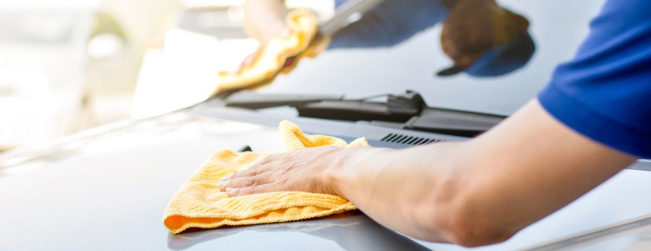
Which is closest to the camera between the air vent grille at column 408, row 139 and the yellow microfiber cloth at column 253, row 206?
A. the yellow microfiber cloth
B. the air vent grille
A.

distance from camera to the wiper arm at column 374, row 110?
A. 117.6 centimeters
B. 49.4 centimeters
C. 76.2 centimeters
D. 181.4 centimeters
D.

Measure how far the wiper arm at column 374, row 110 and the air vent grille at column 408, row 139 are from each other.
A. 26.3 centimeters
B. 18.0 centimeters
B.

